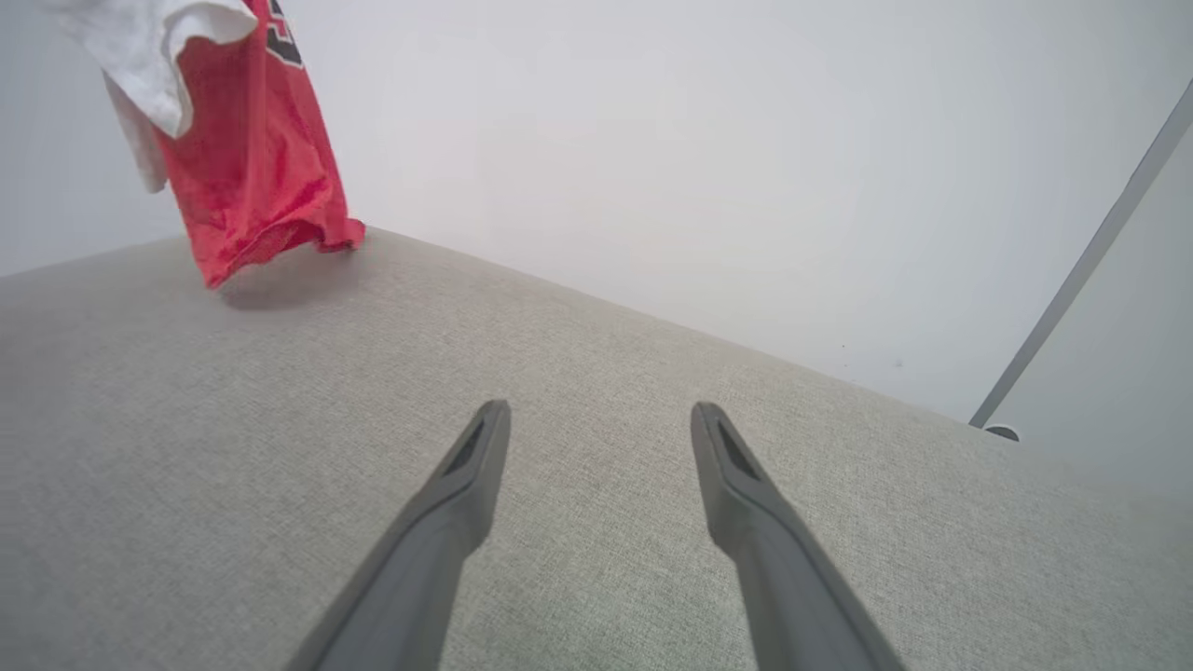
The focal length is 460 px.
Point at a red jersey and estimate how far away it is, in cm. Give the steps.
Location: (250, 161)
Endpoints: (167, 173), (320, 116)
Size in pixels = sqrt((320 - 167)**2 + (173 - 116)**2) = 163 px
True size ~ 10.9 cm
Depth = focal length * true size / size in pixels = 460 * 10.9 / 163 = 30.8 cm
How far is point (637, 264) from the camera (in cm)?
62.8
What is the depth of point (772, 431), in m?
0.285
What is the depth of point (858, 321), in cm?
53.6
